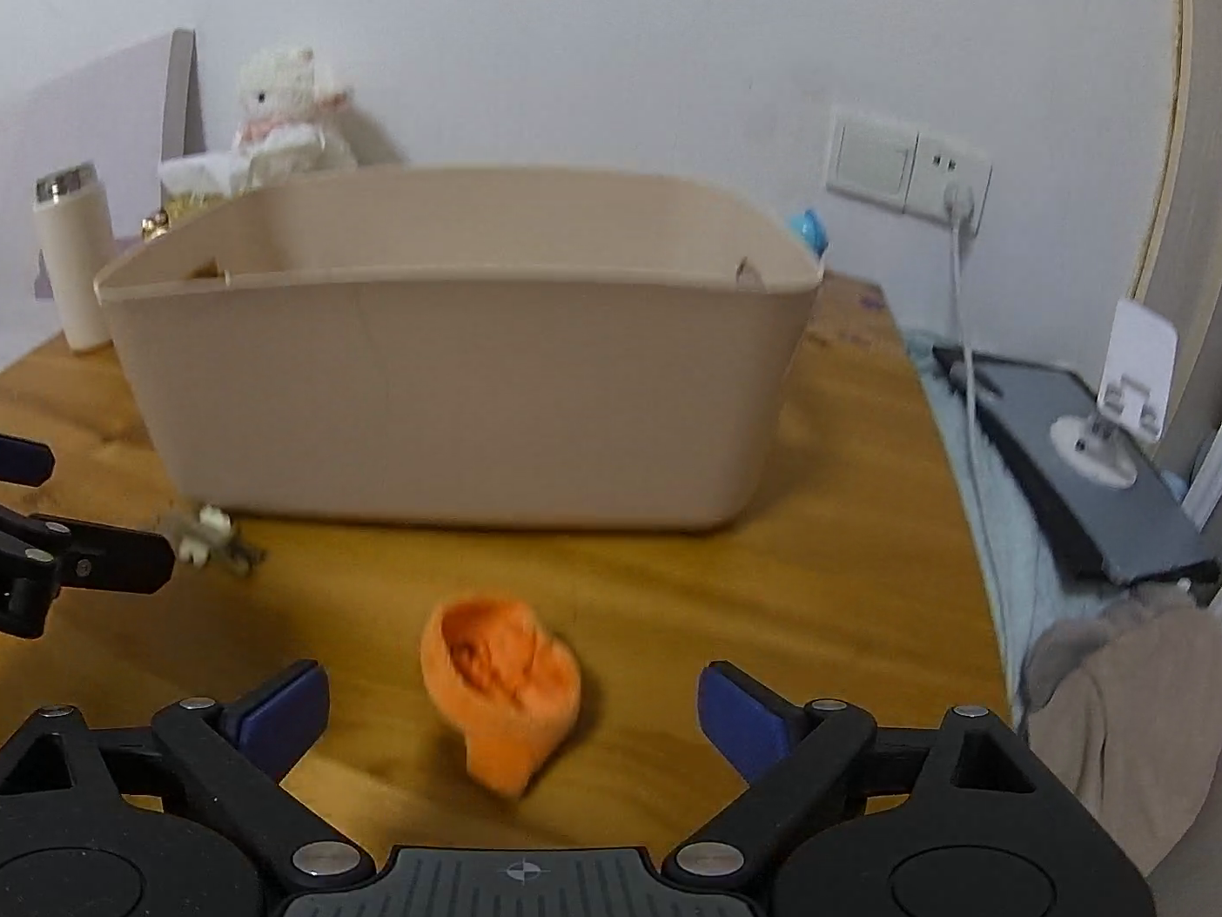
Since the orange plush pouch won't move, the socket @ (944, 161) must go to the left in the image to meet it.
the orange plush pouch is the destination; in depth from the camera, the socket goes closer
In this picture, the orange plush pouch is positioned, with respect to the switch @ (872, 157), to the left.
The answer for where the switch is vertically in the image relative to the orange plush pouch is up.
